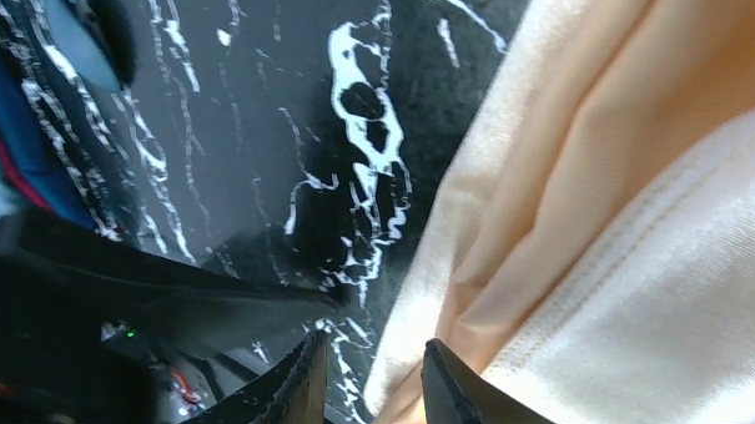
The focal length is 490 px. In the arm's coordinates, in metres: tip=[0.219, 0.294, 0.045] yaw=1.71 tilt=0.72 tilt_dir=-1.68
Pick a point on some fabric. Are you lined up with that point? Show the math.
Fabric: at (5, 107)
Where the gripper would land, going straight down: (415, 305)
Error right in the picture: about -0.324 m
Error up in the picture: about -0.007 m (measured in the arm's xy plane; from this camera angle, the point appears above the landing spot)
Picture right, in the arm's axes = (cos(yaw), sin(yaw)) = (cos(1.71), sin(1.71)) = (-0.139, 0.990)
Picture up, in the arm's axes = (-sin(yaw), cos(yaw)) = (-0.990, -0.139)
Move = error right * picture right + error up * picture up = -0.324 * (-0.139, 0.990) + (-0.007) * (-0.990, -0.139) = (0.052, -0.320) m
Target = tip + move = (0.219, 0.294) + (0.052, -0.320) = (0.271, -0.026) m
Length of the move = sqrt(0.052^2 + (-0.320)^2) = 0.324 m
Lined up (within 0.02 m)? 0.324 >= 0.02, so no
